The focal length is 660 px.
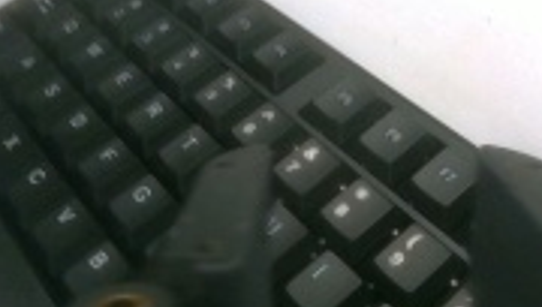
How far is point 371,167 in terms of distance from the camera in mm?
168

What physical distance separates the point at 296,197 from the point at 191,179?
0.098 ft

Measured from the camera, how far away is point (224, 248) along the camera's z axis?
7.6 centimetres

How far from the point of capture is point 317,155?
171 mm

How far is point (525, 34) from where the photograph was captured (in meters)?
0.215

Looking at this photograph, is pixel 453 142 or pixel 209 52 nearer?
pixel 453 142

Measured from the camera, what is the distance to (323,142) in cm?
17.6

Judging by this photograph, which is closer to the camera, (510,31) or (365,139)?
(365,139)

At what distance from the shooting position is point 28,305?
6.50 inches

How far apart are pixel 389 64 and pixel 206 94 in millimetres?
65

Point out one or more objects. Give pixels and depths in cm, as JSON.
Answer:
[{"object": "keys", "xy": [383, 257], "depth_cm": 14.9}]

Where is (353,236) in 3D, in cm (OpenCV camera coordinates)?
(2.0, 2.0, 15.4)

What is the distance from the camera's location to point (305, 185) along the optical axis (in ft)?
0.545

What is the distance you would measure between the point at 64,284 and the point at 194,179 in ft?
0.136

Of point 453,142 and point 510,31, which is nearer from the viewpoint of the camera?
point 453,142

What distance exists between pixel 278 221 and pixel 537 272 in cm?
8.9

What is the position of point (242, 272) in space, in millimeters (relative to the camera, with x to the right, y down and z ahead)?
(-3, 13, 74)

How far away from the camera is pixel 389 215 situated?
156 mm
